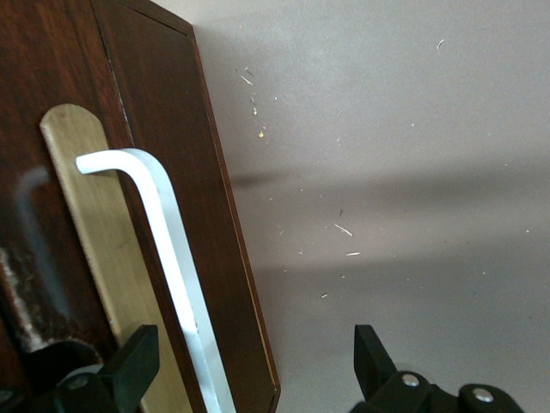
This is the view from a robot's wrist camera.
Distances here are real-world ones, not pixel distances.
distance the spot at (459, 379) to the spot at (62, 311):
12.3 inches.
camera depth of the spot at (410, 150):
9.9 inches.
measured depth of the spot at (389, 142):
9.9 inches.
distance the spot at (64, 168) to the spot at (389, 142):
8.4 inches.
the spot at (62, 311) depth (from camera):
4.7 inches.
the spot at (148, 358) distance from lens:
5.5 inches.
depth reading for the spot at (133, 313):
5.7 inches.
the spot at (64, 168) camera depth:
4.9 inches.
